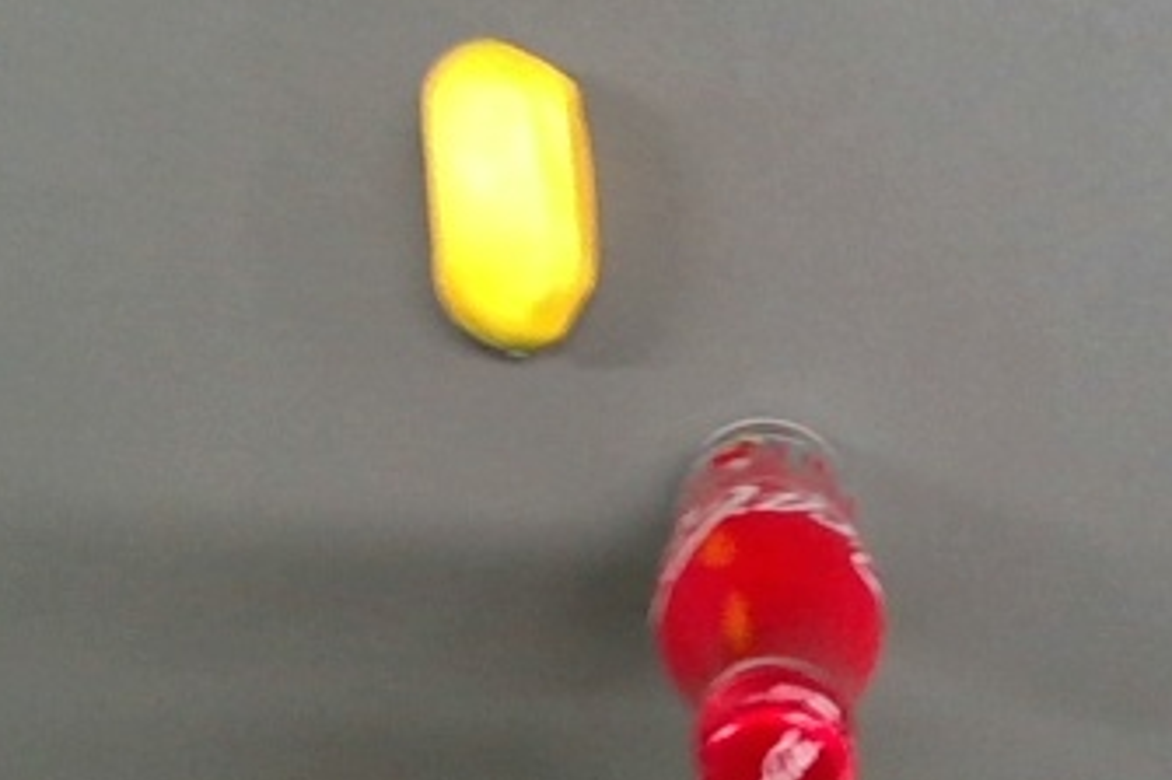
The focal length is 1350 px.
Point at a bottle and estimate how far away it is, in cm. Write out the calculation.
Pixel: (767, 613)
Edge pixels: (666, 664), (884, 597)
Size in pixels = sqrt((884 - 666)**2 + (664 - 597)**2) = 228 px
Physical size ~ 4.7 cm
Distance from the camera = focal length * physical size / size in pixels = 1350 * 4.7 / 228 = 27.8 cm
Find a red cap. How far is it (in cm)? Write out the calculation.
Pixel: (774, 753)
Edge pixels: (697, 753), (851, 753)
Size in pixels = 851 - 697 = 154 px
Physical size ~ 2.4 cm
Distance from the camera = focal length * physical size / size in pixels = 1350 * 2.4 / 154 = 21.0 cm
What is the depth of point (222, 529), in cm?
40.5
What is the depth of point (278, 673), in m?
0.414
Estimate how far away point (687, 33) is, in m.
0.375
